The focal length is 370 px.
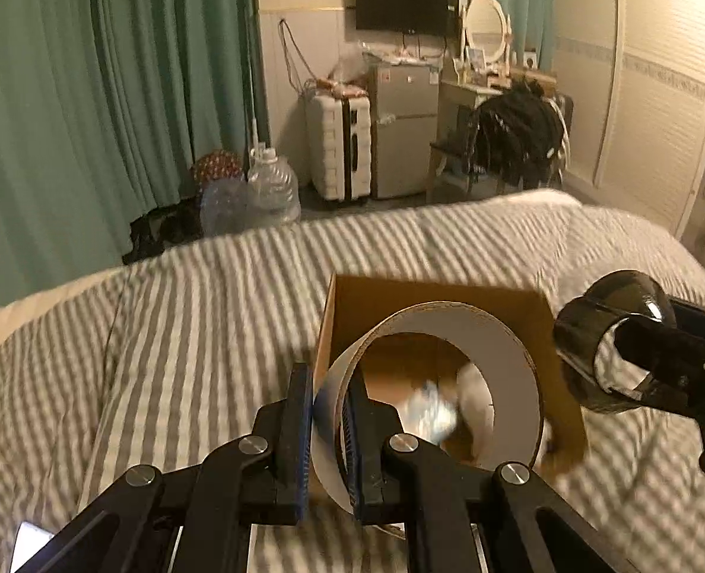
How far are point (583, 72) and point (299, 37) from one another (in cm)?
213.1

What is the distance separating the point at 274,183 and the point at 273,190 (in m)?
0.036

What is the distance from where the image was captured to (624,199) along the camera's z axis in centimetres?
206.5

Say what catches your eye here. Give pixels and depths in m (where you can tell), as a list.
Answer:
- TV (407, 1): 1.753 m
- tape ring (432, 392)
- suitcase (340, 142): 1.828 m
- phone (29, 552)
- bed (195, 350): 0.322 m
- striped-looking bedding stand green curtains (70, 83): 1.011 m

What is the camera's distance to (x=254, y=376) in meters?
0.329

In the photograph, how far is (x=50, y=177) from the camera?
2.849 ft

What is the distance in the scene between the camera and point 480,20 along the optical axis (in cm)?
193.1

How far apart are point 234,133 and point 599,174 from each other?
8.752 feet

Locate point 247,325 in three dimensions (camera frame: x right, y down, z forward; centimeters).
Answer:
(-11.1, 4.1, 37.3)

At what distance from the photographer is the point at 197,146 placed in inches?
80.87

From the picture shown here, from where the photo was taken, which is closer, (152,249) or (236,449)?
(236,449)

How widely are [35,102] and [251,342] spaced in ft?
3.928

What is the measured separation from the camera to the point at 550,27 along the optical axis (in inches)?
81.34

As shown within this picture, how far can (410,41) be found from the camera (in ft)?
6.410

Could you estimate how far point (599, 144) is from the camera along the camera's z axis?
2161mm

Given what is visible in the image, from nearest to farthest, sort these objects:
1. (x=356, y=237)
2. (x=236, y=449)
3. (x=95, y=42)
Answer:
(x=236, y=449) < (x=356, y=237) < (x=95, y=42)

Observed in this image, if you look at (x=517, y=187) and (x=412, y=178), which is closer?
(x=517, y=187)

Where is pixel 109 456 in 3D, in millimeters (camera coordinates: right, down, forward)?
(-177, 128, 205)
